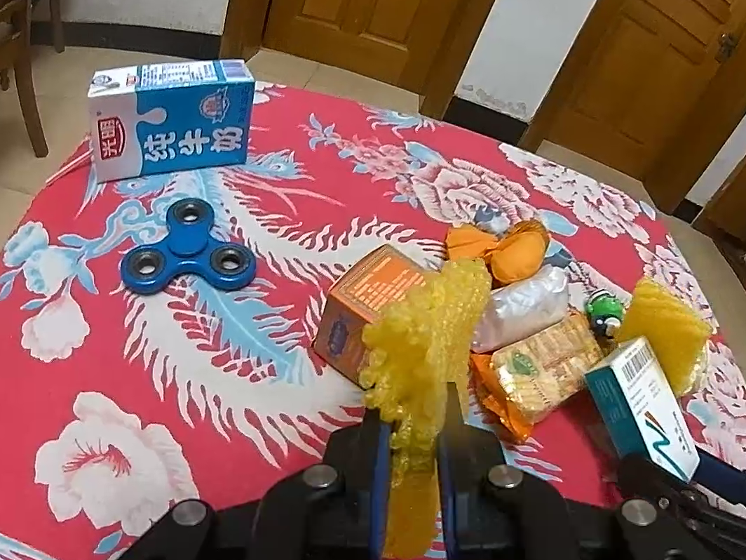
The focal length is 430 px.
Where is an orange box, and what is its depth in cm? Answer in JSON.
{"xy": [383, 276], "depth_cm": 18.4}
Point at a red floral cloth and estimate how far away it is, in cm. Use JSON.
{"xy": [87, 405], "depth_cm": 13.9}
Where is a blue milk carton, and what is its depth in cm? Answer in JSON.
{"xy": [161, 117], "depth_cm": 21.3}
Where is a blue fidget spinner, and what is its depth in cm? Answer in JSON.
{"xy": [188, 250], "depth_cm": 19.8}
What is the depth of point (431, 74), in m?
1.670
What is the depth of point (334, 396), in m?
0.188
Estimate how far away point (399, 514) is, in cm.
10.7
